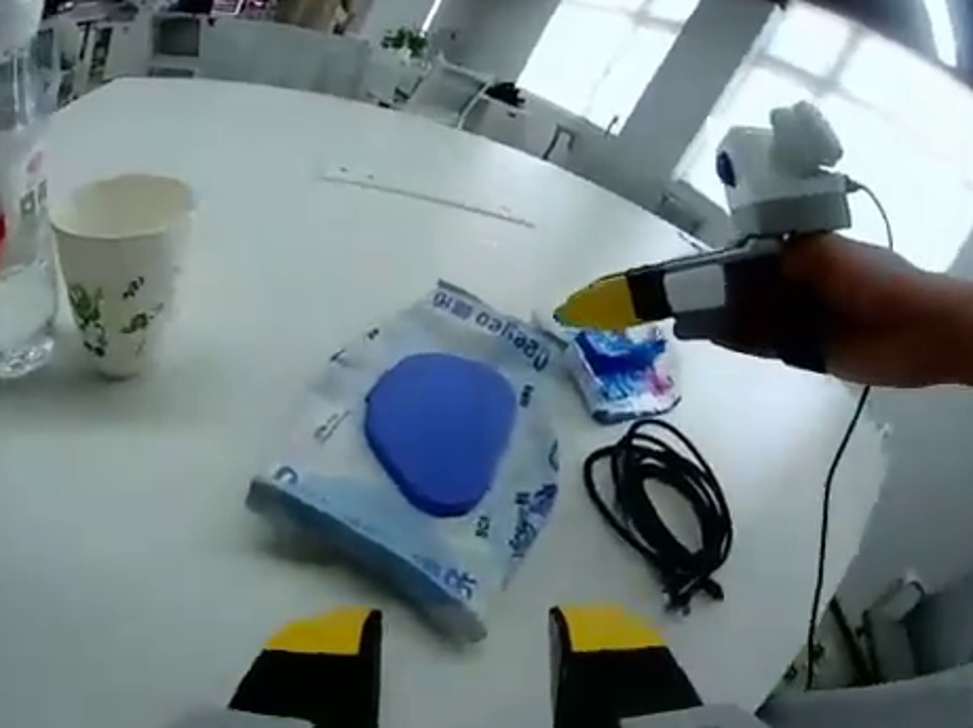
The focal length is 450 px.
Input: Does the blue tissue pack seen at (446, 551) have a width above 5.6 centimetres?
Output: yes
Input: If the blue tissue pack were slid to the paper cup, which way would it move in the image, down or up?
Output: up
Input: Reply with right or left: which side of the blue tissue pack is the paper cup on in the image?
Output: left
